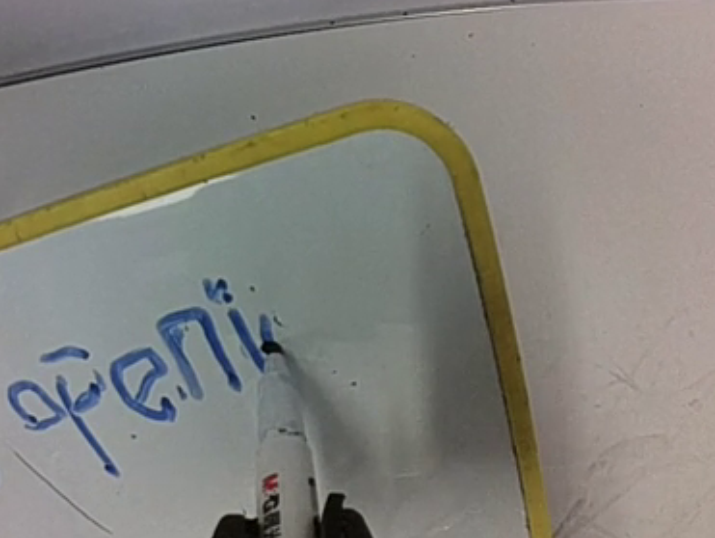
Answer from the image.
Compute the depth of the white marker at (286, 467) in camera coordinates. Give it in centimetres. Round it. Answer in a sentence.
Answer:
I'd say 10 cm.
What's the distance to the board at (397, 228) from the camera position in centimetres? Round it. Tell me briefly.
Answer:
Looks like 14 cm.
What distance is the spot at (147, 353) from the camera at in centimetres? Round it. Answer in a sentence.
Answer:
It's roughly 14 cm from the lens.
How far from the camera would you say the spot at (2, 174) is in centimetres? Round it. Tell me briefly.
Answer:
49 cm or so.
Could you tell me how far apart the white marker at (286, 467) and the board at (397, 228) really are in centimetres? Round it. Tell me briefly.
Answer:
Just about 6 cm.
Please determine how far apart the spot at (2, 174) and the spot at (4, 288) are. Give it in centimetres. Round it. Answer in a sentence.
Answer:
They're about 41 cm apart.
How far away from the viewer does the spot at (359, 116) sit in centimetres? Round it. Answer in a sentence.
Answer:
It's 13 cm away.
